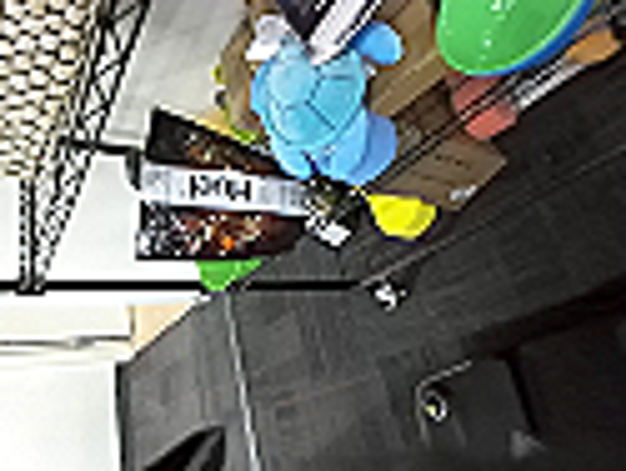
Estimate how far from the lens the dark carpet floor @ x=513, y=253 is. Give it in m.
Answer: 1.103 m.
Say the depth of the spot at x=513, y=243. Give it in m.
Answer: 1.105 m.
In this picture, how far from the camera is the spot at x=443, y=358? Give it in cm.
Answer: 122.9 cm.
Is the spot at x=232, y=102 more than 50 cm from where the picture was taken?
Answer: Yes.
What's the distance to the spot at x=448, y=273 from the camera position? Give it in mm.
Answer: 1241 mm.
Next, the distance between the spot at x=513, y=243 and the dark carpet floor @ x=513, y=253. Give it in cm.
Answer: 2.5 cm.
